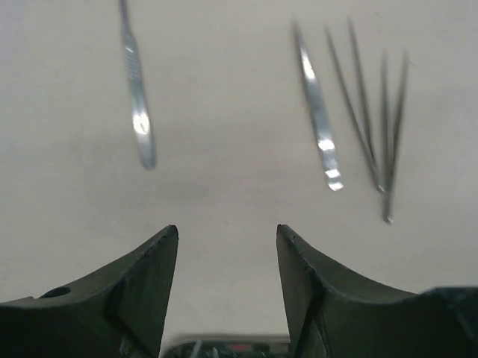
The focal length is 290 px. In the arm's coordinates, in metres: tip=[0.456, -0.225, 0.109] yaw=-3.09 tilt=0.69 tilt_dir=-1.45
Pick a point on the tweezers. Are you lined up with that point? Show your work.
Tweezers: at (321, 124)
Where the gripper would land, going straight down: (238, 194)
Offset right in the image ~ 0.063 m
Offset up in the image ~ 0.056 m
Image right, in the arm's axes = (cos(yaw), sin(yaw)) = (cos(-3.09), sin(-3.09)) = (-0.999, -0.052)
Image up, in the arm's axes = (-sin(yaw), cos(yaw)) = (0.052, -0.999)
Move = offset right * image right + offset up * image up = 0.063 * (-0.999, -0.052) + 0.056 * (0.052, -0.999) = (-0.060, -0.059) m
Goal = tip + move = (0.456, -0.225) + (-0.060, -0.059) = (0.396, -0.284) m
Length of the move = sqrt((-0.060)**2 + (-0.059)**2) = 0.084 m
Lined up (within 0.02 m)? 0.084 >= 0.02, so no
